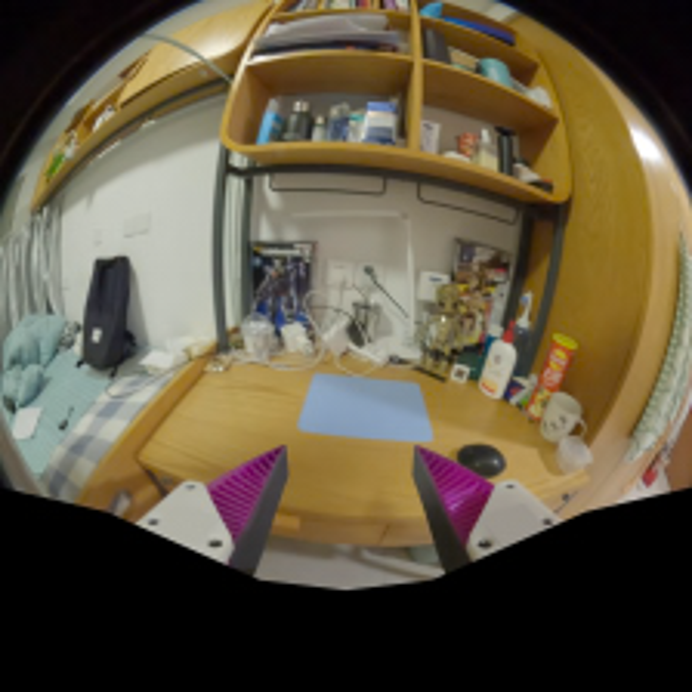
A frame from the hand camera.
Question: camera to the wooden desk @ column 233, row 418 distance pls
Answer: 50.5 centimetres

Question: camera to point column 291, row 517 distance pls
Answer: 34.9 centimetres

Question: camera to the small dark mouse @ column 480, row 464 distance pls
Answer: 39.3 centimetres

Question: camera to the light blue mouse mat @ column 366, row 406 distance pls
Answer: 57.6 centimetres

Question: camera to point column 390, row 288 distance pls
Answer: 83.0 centimetres

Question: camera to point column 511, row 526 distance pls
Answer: 6.3 centimetres

